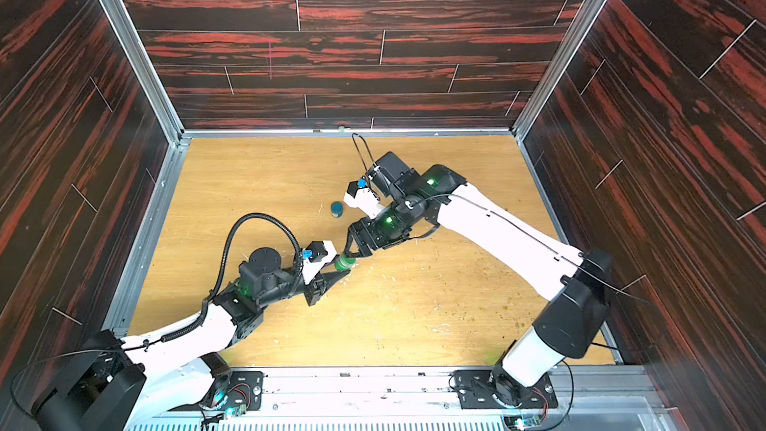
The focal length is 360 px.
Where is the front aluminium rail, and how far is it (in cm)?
(297, 397), 75.1 cm
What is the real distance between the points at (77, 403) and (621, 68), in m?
1.164
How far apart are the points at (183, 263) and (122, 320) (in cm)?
18.4
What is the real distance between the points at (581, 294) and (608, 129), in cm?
62.1
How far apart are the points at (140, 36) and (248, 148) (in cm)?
43.9
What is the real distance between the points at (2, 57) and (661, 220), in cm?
126.3
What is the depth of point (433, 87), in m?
1.114
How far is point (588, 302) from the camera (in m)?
0.422
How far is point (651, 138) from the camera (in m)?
0.742
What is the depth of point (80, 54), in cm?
79.8
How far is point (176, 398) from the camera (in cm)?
57.0
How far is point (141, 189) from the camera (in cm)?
106.2
